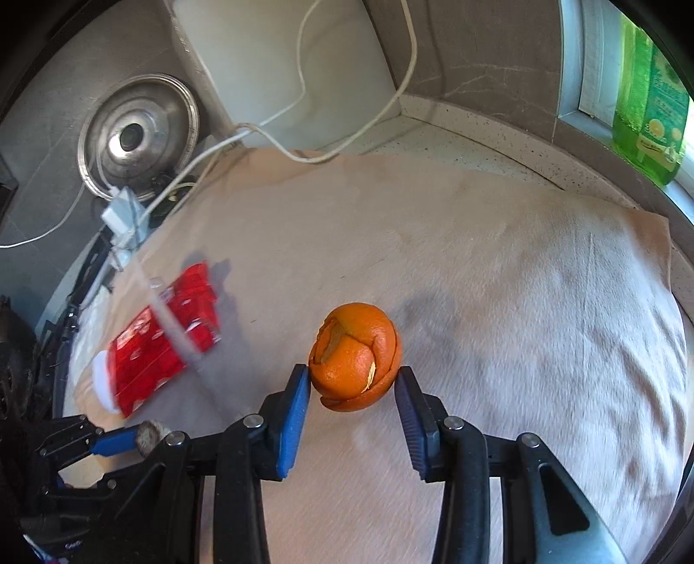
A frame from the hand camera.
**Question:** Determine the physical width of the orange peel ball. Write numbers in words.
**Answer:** forty millimetres

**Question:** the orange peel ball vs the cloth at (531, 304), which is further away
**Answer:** the cloth

